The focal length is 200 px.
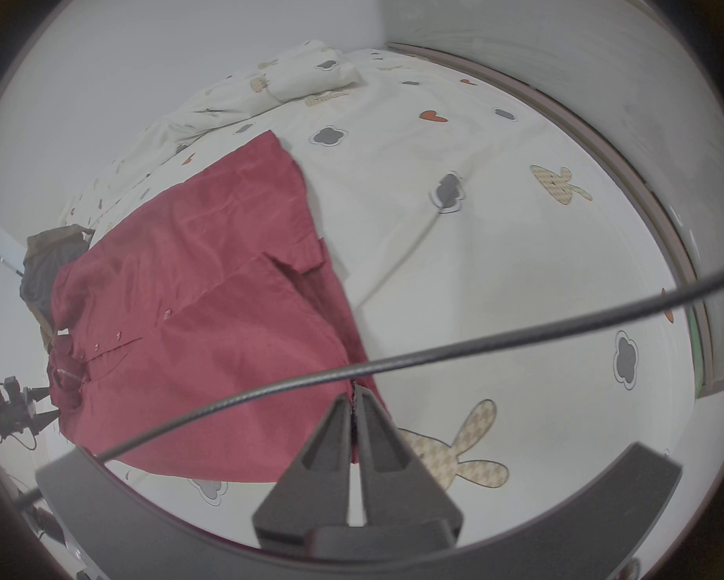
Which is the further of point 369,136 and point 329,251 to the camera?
point 369,136

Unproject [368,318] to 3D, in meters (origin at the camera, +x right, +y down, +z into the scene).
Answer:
(0.004, 0.018, 0.123)

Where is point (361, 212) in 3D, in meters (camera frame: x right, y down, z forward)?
(0.000, -0.062, 0.156)

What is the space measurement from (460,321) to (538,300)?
0.064 m

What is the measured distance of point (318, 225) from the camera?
156 mm

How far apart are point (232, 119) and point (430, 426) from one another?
0.578 m

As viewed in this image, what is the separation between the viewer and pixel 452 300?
12.3 centimetres

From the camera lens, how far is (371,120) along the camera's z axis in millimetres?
224

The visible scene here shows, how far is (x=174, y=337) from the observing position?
0.131m

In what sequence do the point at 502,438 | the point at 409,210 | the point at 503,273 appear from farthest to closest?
the point at 409,210
the point at 503,273
the point at 502,438

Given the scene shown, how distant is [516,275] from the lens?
0.124m

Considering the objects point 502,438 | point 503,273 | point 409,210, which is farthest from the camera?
point 409,210

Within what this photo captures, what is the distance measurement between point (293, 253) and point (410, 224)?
0.291 feet

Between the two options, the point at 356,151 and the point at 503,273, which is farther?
the point at 356,151

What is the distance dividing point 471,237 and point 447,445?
13.8 cm

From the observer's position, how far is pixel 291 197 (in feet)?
0.535

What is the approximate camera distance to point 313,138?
0.723ft

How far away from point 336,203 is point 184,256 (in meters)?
0.164

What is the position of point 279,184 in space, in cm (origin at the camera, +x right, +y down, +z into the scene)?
(-8.0, -10.3, 17.5)

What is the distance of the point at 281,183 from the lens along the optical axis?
6.87 inches

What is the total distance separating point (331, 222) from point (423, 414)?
0.483 ft

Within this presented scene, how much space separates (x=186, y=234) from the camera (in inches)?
6.83

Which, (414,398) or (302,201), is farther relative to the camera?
(302,201)
